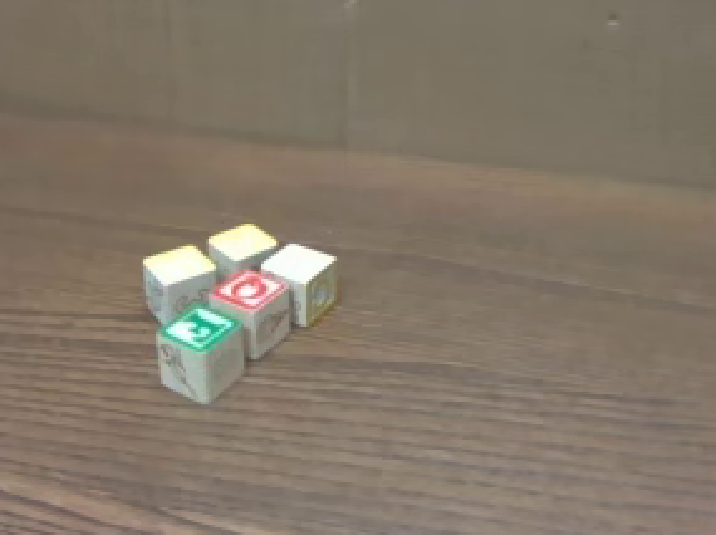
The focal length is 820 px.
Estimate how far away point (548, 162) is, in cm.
62.3
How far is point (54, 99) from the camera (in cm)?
71.6
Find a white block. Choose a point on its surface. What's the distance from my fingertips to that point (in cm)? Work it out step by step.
Where the fingertips would meet: pixel (372, 473), depth: about 9.5 cm
White block: pixel (307, 267), depth: about 43.3 cm
Forward = object depth - fingertip depth = 43.3 - 9.5 = 33.8 cm
Right of the fingertips: about -3.5 cm
Down from the fingertips: about 1.5 cm
Distance = sqrt(forward^2 + right^2 + down^2) = sqrt(33.8^2 + (-3.5)^2 + 1.5^2) = 34.0 cm
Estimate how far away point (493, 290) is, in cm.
47.1
